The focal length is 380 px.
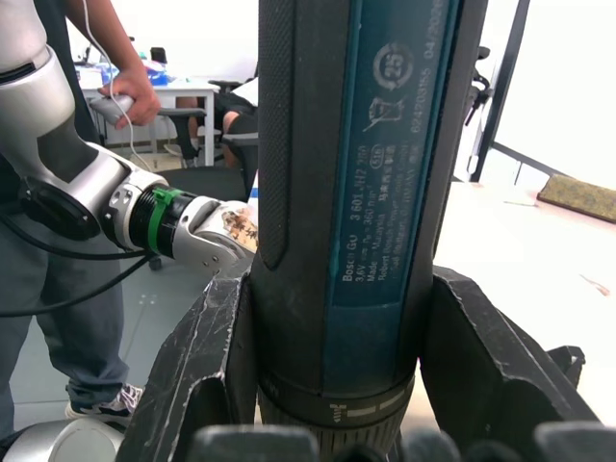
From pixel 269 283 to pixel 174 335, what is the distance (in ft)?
0.06

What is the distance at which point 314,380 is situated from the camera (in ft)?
0.25

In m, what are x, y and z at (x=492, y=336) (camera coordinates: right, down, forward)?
(0.030, 0.017, 0.062)

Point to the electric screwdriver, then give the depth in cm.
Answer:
[356,192], 6.0 cm

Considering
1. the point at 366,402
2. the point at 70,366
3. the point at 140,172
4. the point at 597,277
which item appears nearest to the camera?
the point at 366,402

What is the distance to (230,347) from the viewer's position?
2.38 inches

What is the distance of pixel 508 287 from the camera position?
395 mm

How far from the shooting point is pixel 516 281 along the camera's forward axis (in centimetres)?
40.6

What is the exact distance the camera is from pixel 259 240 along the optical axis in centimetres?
7.2

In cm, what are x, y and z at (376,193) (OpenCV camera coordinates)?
(1.0, -0.6, 6.1)

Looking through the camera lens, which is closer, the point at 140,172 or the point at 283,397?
the point at 283,397

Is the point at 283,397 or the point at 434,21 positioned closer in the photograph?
the point at 434,21

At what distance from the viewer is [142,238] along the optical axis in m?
0.29

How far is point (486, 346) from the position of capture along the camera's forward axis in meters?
0.06

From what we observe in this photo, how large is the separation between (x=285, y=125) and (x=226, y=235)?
218 millimetres

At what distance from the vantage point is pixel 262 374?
0.08 metres

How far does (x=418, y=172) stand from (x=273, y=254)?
0.03 meters

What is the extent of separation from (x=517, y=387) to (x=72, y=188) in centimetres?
31.4
